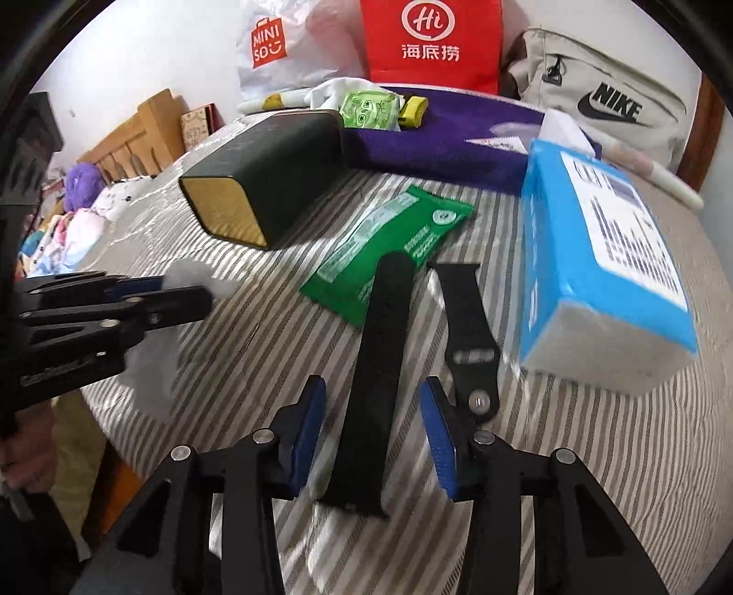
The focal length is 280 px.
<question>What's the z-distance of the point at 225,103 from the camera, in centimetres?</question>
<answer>58.5 centimetres</answer>
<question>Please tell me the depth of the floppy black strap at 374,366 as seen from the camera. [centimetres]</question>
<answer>12.9 centimetres</answer>
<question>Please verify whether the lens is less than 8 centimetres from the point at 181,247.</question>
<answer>no</answer>
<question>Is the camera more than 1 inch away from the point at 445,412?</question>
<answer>yes</answer>
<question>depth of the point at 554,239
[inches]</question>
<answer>3.7 inches</answer>
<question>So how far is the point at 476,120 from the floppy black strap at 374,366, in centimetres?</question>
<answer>34.8 centimetres</answer>
